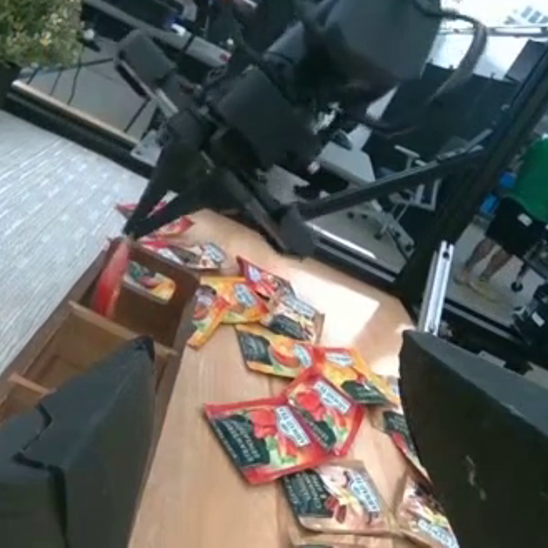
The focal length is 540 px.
From the tips of the fingers, how far forward along the approach axis is the red tea sachet at column 274, row 448? Answer: 19.4cm.
What would it take, sideways and vertically, for the arm to point at the red tea sachet at column 274, row 448? Answer: Right 2.2cm, down 18.7cm.
